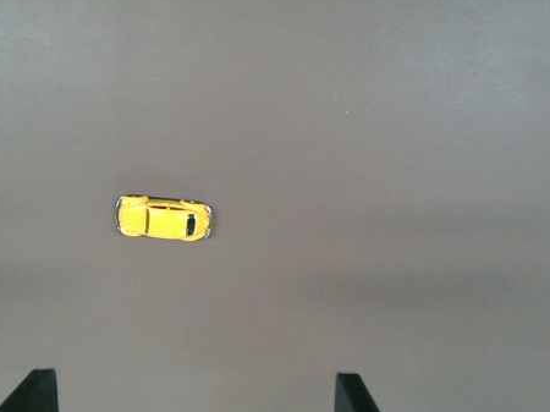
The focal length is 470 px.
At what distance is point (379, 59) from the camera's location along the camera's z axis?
538 mm

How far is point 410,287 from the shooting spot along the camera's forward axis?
23.51 inches

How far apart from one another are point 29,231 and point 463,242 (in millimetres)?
524

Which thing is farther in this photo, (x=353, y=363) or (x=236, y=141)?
(x=353, y=363)

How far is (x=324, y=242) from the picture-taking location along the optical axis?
1.895 ft

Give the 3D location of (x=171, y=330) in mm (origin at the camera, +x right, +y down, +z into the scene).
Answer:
(-131, 158, 587)

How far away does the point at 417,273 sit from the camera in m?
0.594

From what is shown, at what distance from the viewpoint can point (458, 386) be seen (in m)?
0.631

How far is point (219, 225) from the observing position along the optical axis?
1.851 ft

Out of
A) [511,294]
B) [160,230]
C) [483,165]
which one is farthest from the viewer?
[511,294]

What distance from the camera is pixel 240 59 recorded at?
1.724 feet

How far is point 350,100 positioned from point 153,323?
0.359 meters

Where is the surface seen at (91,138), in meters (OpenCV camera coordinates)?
(-0.213, -0.078, 0.530)

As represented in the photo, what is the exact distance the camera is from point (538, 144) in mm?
572

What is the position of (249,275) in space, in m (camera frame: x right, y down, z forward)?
(-0.031, 0.085, 0.580)

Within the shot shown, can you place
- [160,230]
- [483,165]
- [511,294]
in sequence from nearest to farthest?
[160,230]
[483,165]
[511,294]

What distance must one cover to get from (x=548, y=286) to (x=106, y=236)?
21.44 inches

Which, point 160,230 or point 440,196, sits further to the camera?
point 440,196

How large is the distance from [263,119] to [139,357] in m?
0.338

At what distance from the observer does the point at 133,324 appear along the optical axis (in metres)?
0.582

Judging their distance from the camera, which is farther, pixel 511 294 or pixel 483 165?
pixel 511 294

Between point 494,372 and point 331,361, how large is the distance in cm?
21.1

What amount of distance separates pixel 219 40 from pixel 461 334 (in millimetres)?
464
